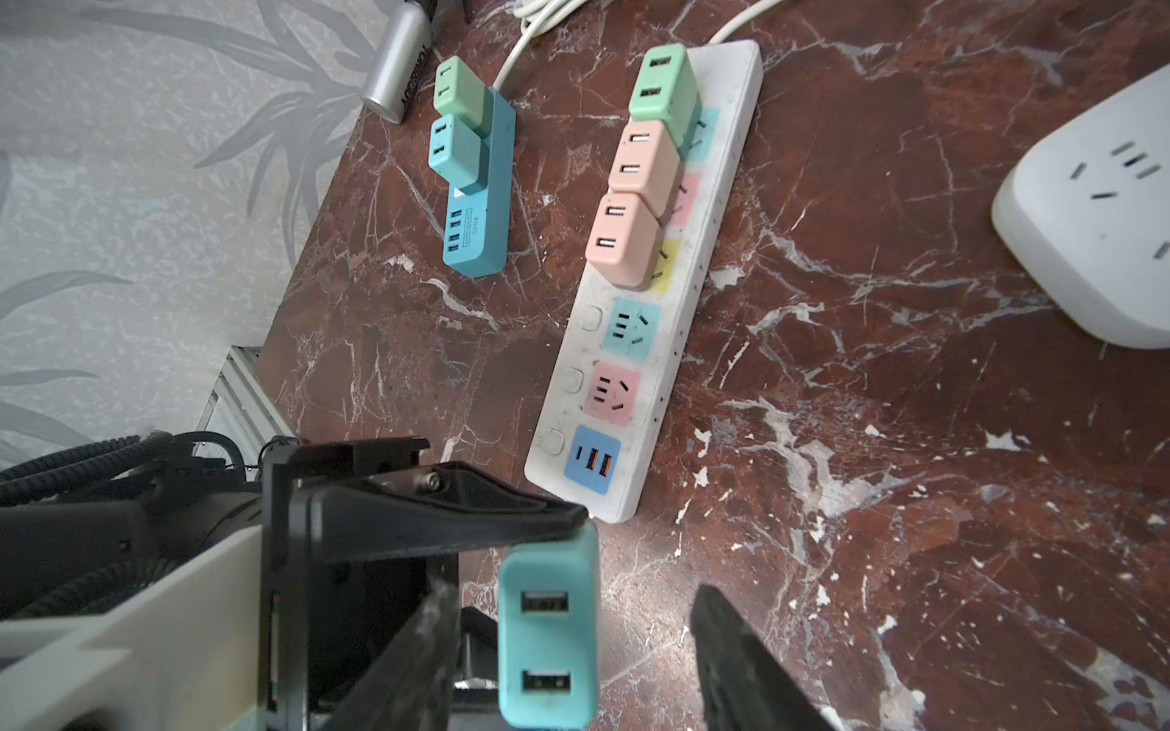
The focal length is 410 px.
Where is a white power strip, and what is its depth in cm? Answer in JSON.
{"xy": [619, 359], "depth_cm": 27.2}
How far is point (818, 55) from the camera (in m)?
0.270
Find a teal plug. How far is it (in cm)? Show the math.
Position in the image: (550, 574)
Endpoints: (498, 625), (597, 625)
Apparent size = 597 - 498 = 99 px
True size ≈ 2.6 cm
Distance = focal length × true size / apparent size = 410 × 2.6 / 99 = 10.8 cm
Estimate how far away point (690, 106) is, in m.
0.256
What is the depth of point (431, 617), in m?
0.081
